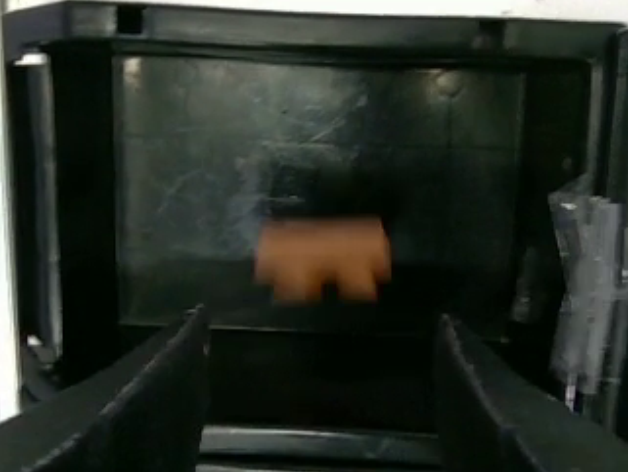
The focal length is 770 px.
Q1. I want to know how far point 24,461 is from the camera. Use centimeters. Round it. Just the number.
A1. 8

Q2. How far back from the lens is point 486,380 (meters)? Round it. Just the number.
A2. 0.11

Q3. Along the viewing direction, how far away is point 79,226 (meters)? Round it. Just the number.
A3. 0.25

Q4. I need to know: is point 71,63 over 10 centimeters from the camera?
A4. yep

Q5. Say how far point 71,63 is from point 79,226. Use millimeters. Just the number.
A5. 52

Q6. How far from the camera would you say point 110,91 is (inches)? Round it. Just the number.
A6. 10

